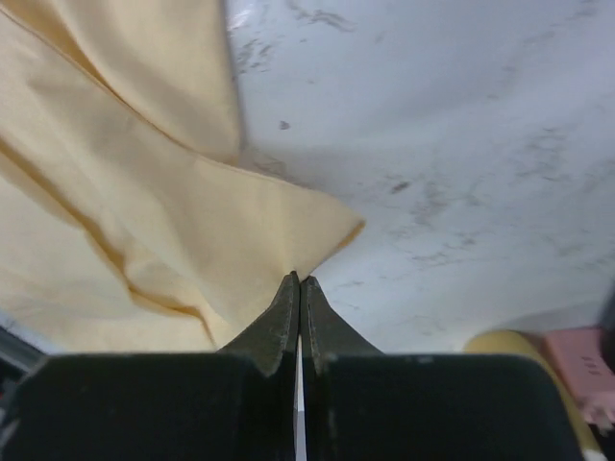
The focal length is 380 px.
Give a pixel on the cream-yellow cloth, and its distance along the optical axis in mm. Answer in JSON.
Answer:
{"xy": [145, 212], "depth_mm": 209}

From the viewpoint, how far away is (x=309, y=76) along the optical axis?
0.608 feet

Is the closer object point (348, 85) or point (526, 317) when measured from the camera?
point (348, 85)

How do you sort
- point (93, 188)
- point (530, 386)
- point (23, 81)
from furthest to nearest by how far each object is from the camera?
point (93, 188), point (23, 81), point (530, 386)

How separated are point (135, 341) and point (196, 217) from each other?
7.20 inches

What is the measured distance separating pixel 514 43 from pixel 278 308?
16.8cm

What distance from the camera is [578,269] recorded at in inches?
11.09

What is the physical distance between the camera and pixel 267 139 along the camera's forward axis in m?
0.208

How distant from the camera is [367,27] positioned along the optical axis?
0.171 m

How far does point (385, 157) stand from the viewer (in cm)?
21.7

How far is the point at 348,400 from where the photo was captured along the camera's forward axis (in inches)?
1.25

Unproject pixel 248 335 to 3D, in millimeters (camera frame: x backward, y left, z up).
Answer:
(-87, 13, -24)

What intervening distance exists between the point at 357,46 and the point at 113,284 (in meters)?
0.227

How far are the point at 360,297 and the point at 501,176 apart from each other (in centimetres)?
13.7

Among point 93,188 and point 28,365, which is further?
point 28,365

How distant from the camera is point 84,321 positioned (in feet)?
1.058

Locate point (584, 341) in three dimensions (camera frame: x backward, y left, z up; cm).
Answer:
(-32.5, -24.4, -9.6)

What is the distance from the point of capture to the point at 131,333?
1.065 ft
